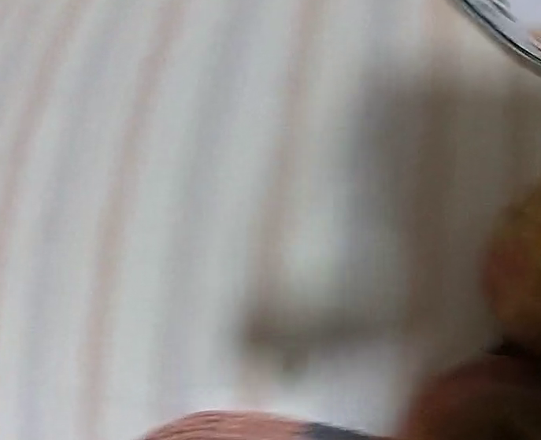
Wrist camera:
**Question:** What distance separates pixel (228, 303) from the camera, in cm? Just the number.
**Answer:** 16.5

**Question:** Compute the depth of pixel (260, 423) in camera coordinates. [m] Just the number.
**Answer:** 0.152

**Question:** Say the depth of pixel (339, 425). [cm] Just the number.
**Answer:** 14.5

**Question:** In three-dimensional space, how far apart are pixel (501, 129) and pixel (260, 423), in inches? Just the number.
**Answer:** 5.3

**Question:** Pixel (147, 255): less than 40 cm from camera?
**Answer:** Yes

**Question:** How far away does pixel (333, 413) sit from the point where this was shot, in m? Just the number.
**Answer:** 0.147

